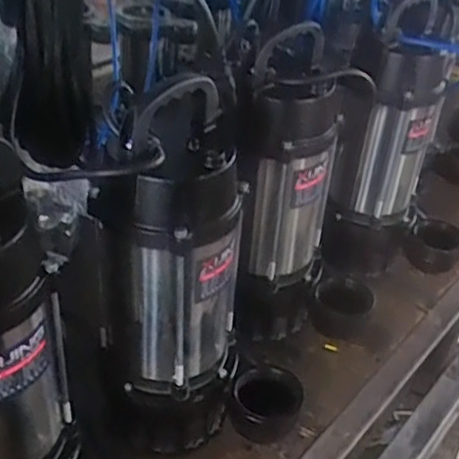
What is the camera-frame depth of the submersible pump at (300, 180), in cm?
76.1
